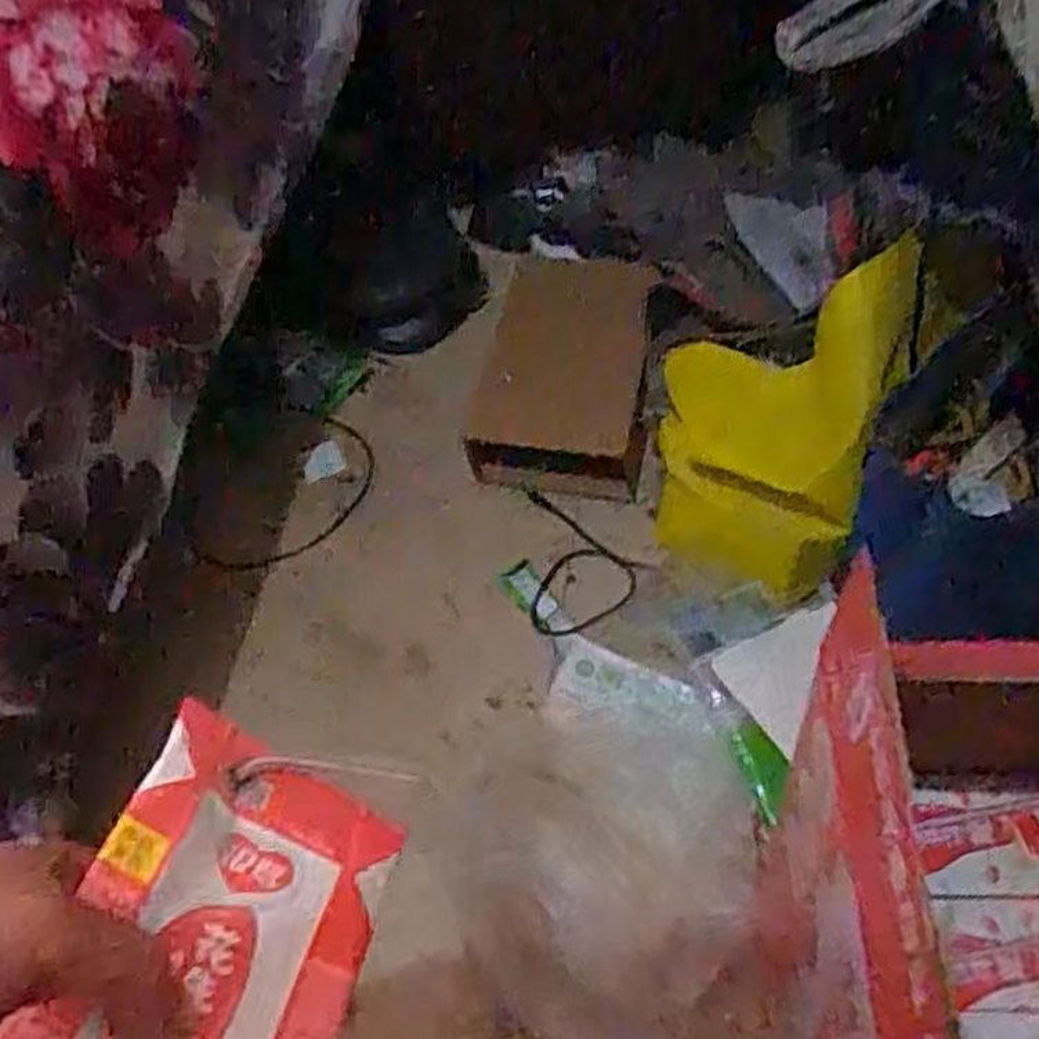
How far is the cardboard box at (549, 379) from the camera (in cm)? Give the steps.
Edge pixels: (560, 259), (560, 493)
Actual span ≈ 20.1 cm
Apparent span = 493 − 259 = 234 px
Focal length ≈ 1050 px
Distance from the camera = focal length × actual span ÷ apparent span = 1050 × 20.1 ÷ 234 = 90.2 cm
